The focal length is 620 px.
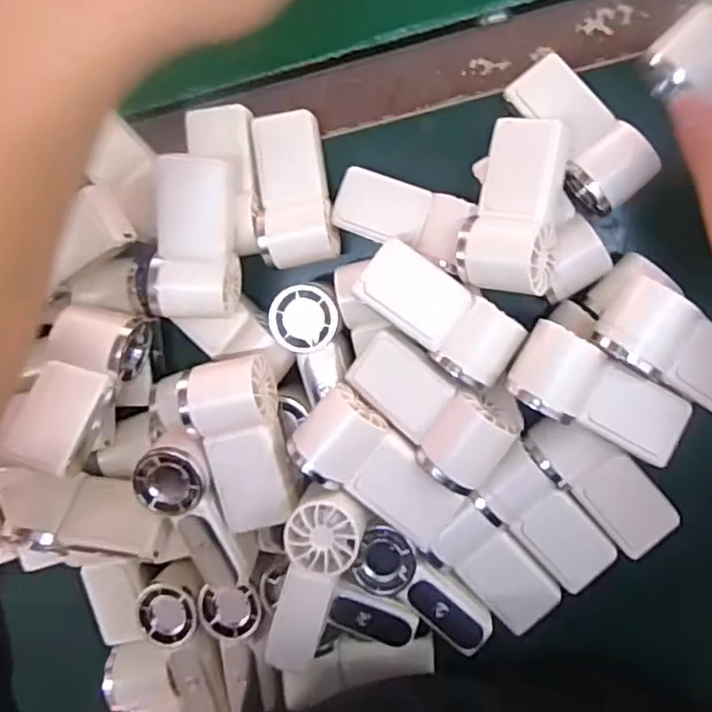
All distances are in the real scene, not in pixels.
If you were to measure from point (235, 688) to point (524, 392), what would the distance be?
25.4 centimetres

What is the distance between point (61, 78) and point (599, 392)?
278mm

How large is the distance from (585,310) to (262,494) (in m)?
0.21

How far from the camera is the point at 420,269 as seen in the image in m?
0.33

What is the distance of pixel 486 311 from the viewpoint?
12.99 inches

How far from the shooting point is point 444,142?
37.3 centimetres

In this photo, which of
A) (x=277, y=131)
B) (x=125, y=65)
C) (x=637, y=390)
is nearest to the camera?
(x=125, y=65)

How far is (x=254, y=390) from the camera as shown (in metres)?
0.35

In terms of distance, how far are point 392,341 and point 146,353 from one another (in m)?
0.16

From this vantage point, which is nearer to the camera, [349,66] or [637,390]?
[637,390]

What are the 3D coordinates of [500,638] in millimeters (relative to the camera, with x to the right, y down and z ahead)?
(87, 162, 397)

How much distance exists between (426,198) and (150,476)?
0.720 feet

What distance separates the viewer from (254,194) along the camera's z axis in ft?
1.21

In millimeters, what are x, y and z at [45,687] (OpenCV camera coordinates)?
(-192, 200, 444)

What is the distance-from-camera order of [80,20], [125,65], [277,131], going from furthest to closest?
[277,131], [125,65], [80,20]

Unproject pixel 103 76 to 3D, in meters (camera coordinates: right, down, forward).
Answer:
(-0.090, -0.101, 0.213)

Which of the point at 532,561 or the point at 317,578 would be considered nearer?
the point at 317,578

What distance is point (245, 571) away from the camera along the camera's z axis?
0.39 meters

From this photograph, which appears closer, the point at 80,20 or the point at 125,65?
the point at 80,20

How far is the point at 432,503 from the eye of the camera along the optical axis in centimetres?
34.6

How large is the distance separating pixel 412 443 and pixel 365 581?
0.296ft

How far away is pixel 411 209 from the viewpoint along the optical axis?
1.168 feet

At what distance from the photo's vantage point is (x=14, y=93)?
0.654 feet
